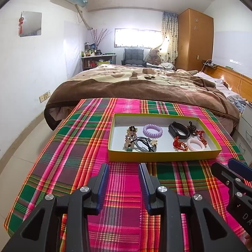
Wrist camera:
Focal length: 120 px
How far off is point [140, 81] from whoever took this picture? Use a full sentence.
Point [140, 81] is at a depth of 36.6 inches.

Find the distance between the brown blanket seen at [145, 85] and the camera. Use a full sentence.
The brown blanket seen at [145, 85] sits 35.0 inches from the camera.

How far from the camera would you say the shallow yellow box seen at [163, 155] is? Use a full sentence.
From where the picture was taken, the shallow yellow box seen at [163, 155] is about 8.8 inches away.

please estimate depth for the plaid cloth seen at [79, 151]
Use a full sentence.
The distance between the lens and the plaid cloth seen at [79, 151] is 10.1 inches.

What's the range from the camera to point [149, 229]? Use a full sentence.
The range from the camera to point [149, 229] is 5.0 inches.

Which lies at the greater depth: point [77, 177] or point [137, 106]? Use a full sentence.
Ranking point [77, 177] and point [137, 106] by depth, the farther comes out as point [137, 106].

